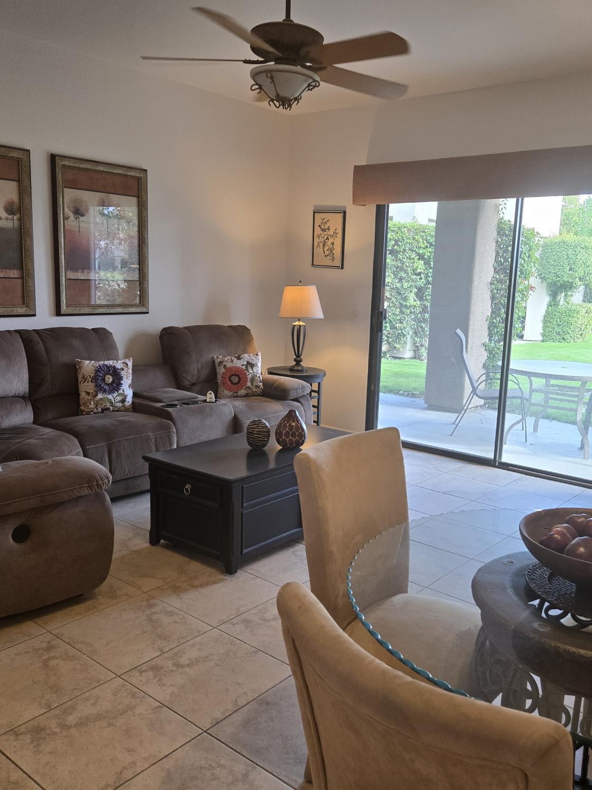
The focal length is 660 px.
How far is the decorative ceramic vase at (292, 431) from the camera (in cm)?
353.3
